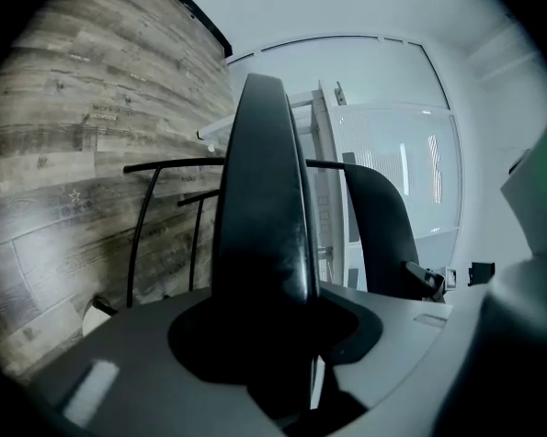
### What's the distance to pixel 384,152 from the camera position?
94.3 centimetres

### Which of pixel 380,120 and pixel 164,151 is at the greater distance from the camera?
pixel 380,120

### What's the distance from my viewpoint to pixel 241,193?
9.4 centimetres

### camera distance: pixel 164,133 less than pixel 380,104?
yes

### Between pixel 164,151 and pixel 380,120, what's the distance?
158.5 centimetres

